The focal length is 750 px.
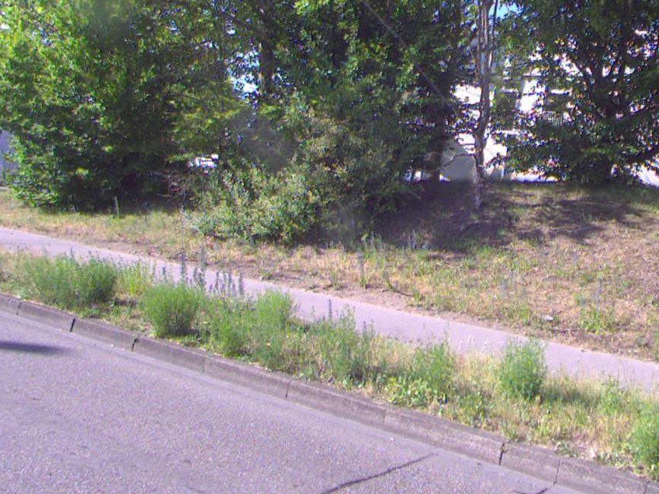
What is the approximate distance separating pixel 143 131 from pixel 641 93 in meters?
10.9

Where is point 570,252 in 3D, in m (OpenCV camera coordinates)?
(4.01, 0.09, 12.01)

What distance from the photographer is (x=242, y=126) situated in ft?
48.4

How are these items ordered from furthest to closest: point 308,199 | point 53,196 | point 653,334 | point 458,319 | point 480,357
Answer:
1. point 53,196
2. point 308,199
3. point 458,319
4. point 653,334
5. point 480,357

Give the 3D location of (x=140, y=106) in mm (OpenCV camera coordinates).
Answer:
(-4069, -2953, 16973)

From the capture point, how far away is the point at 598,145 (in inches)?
600

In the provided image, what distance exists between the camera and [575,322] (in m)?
9.61

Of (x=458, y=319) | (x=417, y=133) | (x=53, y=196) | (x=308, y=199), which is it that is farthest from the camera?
(x=53, y=196)

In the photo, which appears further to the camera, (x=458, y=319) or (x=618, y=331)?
(x=458, y=319)

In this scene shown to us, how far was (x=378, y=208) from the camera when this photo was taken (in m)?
14.4

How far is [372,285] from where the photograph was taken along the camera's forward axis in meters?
11.7

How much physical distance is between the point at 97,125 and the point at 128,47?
2059 millimetres

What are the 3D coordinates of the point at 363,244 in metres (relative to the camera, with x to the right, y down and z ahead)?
(0.65, -0.04, 13.72)

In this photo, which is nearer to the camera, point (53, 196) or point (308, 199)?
point (308, 199)

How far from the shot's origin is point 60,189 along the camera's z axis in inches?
704

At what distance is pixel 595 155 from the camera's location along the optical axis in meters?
14.0

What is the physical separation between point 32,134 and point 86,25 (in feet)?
9.88

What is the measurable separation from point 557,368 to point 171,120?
43.7ft

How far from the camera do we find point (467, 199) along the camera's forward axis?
48.5 feet

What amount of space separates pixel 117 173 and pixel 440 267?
9.12 metres

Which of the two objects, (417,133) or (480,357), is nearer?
(480,357)

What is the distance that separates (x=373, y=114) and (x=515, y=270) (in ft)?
19.0

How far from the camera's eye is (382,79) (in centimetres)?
1576
